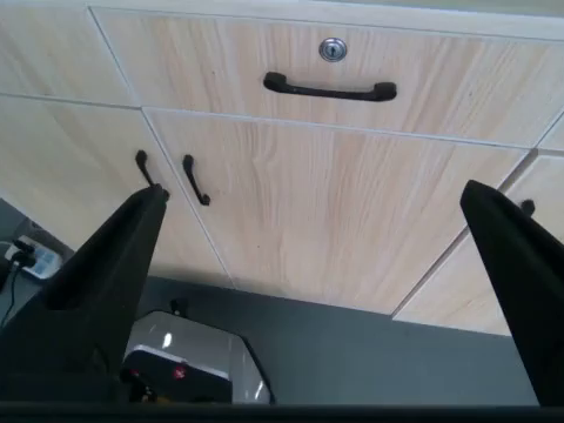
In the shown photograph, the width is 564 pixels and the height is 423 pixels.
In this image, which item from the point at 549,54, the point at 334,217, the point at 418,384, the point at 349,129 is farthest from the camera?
the point at 418,384

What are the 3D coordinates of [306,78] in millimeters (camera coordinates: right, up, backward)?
(23, 133, -381)

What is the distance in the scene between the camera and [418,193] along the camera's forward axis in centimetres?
52.6

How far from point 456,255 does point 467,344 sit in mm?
532

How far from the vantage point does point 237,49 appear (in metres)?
0.367

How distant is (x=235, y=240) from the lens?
79.8cm

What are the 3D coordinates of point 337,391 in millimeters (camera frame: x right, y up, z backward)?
(146, -479, -1017)

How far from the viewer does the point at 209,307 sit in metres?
1.133

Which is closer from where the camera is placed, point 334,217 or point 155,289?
point 334,217

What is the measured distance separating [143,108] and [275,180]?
199mm

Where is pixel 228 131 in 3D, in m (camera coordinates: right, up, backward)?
(-0.068, 0.100, -0.480)

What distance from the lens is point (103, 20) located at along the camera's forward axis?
36.6cm

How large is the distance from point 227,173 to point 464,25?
1.180 ft

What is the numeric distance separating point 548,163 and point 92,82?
53.5cm

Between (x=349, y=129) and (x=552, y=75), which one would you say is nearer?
(x=552, y=75)

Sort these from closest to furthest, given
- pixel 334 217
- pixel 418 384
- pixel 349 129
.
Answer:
pixel 349 129, pixel 334 217, pixel 418 384

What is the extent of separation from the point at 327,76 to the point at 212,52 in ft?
0.378

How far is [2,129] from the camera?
58.9 centimetres

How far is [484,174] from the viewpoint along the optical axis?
0.467 meters

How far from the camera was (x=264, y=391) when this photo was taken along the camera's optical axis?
884 millimetres

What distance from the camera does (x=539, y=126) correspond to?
38.7cm

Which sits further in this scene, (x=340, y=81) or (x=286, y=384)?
(x=286, y=384)

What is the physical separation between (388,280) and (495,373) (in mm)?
484
